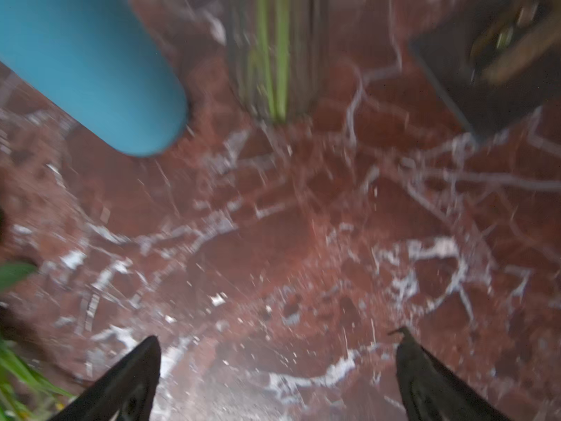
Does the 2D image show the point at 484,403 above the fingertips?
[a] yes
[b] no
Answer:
b
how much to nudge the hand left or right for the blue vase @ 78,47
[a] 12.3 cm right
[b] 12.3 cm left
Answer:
b
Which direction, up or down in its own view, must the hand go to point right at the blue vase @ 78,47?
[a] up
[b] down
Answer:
a
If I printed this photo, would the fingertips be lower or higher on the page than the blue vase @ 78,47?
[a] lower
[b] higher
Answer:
a
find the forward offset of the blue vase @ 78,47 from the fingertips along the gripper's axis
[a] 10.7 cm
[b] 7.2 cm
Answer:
a
